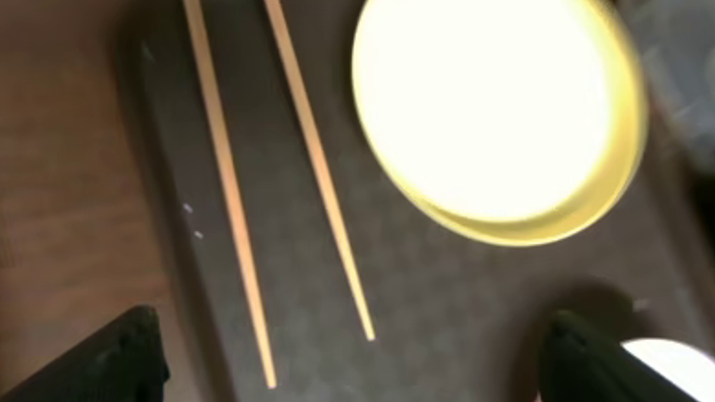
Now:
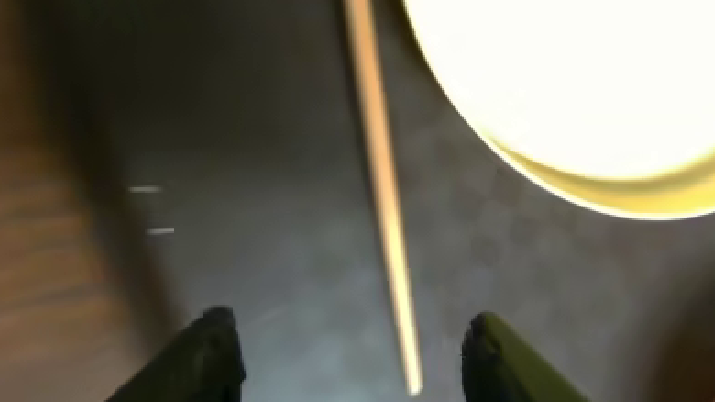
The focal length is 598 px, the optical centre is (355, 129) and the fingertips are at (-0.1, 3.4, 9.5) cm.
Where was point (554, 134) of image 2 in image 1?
[453, 186]
